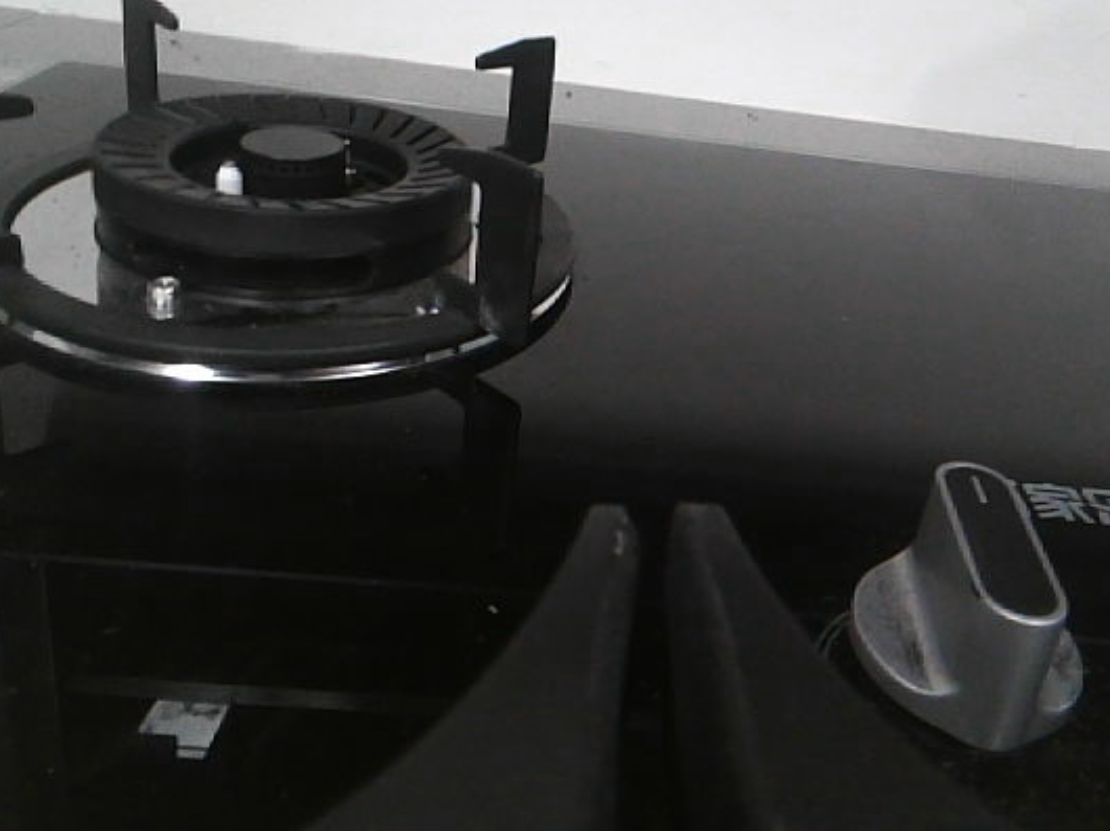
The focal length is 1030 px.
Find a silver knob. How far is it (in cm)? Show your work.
Position in the image: (972, 601)
Edge pixels: (916, 716), (1039, 539)
Apparent size = √((1039 − 916)² + (716 − 539)²) = 216 px
True size ≈ 3.8 cm
Depth = focal length × true size ÷ apparent size = 1030 × 3.8 ÷ 216 = 18.1 cm
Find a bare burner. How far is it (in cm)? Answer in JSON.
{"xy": [281, 193], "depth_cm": 30.4}
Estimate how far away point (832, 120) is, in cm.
59.0
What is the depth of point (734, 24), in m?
0.570
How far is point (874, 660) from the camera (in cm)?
18.9
